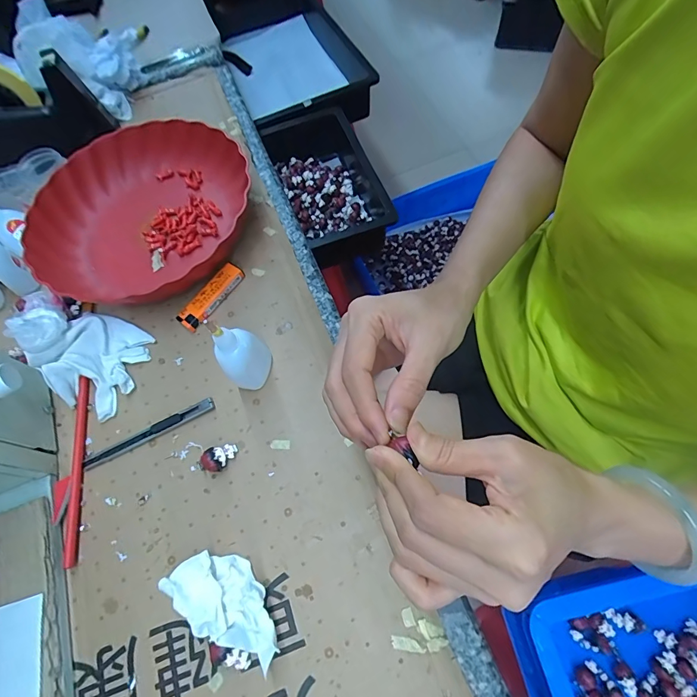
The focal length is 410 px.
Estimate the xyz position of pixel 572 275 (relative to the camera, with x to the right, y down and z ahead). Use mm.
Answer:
(164, -53, 297)

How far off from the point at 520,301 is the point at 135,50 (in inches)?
25.73

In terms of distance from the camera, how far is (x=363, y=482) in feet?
1.088

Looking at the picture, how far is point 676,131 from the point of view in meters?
0.193

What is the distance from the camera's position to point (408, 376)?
0.231 metres

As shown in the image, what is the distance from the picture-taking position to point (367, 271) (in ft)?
4.167

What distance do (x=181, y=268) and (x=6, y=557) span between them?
297 mm

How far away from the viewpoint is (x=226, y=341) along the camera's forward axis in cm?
32.3

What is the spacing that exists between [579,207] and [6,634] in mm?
502

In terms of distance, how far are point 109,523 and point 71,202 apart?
0.374 meters

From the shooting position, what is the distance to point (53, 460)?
1.205 feet

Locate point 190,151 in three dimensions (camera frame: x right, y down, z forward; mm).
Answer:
(-186, -232, 477)

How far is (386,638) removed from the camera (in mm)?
287

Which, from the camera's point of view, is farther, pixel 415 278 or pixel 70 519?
pixel 415 278

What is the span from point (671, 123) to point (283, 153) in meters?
0.719

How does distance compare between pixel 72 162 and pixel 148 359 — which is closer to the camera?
pixel 148 359

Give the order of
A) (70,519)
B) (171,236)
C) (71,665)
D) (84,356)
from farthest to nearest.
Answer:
(171,236) → (84,356) → (70,519) → (71,665)

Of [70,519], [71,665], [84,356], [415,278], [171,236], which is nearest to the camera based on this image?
[71,665]

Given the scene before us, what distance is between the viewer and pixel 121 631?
308 mm

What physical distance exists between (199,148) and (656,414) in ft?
1.681

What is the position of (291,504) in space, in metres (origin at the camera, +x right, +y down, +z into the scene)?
(-0.046, 0.128, 0.331)

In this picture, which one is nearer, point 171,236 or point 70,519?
point 70,519

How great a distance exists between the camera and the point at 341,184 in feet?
2.605
